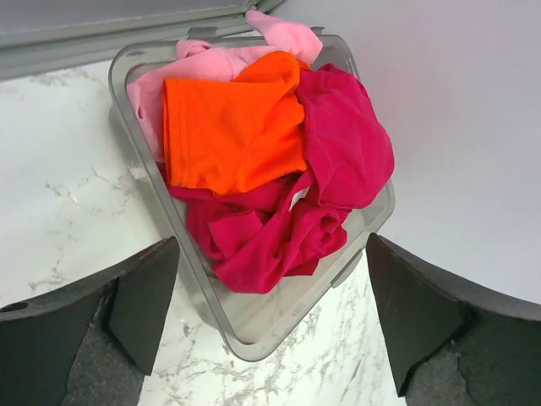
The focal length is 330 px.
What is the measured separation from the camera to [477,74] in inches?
18.18

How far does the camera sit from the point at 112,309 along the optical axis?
8.9cm

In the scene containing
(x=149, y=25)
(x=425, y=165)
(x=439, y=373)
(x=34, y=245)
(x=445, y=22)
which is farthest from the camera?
(x=425, y=165)

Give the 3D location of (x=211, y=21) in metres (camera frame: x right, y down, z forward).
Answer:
(-0.089, -0.256, 0.460)

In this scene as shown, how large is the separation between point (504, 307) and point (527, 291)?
25.42 inches

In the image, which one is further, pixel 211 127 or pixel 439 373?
pixel 211 127

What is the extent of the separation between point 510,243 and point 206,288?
52.3 centimetres

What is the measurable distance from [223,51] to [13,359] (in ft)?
0.992

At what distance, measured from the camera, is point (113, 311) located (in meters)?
0.090

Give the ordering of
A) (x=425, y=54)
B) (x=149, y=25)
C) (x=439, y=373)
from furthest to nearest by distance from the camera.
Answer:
1. (x=425, y=54)
2. (x=149, y=25)
3. (x=439, y=373)

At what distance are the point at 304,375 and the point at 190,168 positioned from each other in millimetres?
356

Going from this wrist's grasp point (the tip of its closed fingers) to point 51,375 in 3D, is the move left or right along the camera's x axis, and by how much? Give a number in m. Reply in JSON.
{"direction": "left", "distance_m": 0.043}

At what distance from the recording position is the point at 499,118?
0.472 m

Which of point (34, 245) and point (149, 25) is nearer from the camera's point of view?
point (34, 245)

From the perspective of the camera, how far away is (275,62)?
13.53 inches

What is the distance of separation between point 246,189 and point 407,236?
426 millimetres

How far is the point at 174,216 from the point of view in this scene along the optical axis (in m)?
0.274

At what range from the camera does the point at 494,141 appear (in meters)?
0.490

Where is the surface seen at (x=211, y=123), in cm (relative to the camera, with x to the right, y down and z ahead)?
(-6.1, -7.7, 31.8)

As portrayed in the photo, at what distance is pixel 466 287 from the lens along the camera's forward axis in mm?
89

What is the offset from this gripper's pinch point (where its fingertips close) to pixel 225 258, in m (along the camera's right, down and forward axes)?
(-0.051, 0.039, 0.204)

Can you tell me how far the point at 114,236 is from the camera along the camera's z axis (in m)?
0.323

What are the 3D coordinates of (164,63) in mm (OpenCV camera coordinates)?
(-97, -123, 287)

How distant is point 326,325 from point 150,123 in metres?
0.416

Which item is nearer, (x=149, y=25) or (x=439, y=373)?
(x=439, y=373)

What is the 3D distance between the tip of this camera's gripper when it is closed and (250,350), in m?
0.205

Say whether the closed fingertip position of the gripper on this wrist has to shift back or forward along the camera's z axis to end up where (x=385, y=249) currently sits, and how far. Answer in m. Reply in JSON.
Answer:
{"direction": "back", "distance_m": 0.021}
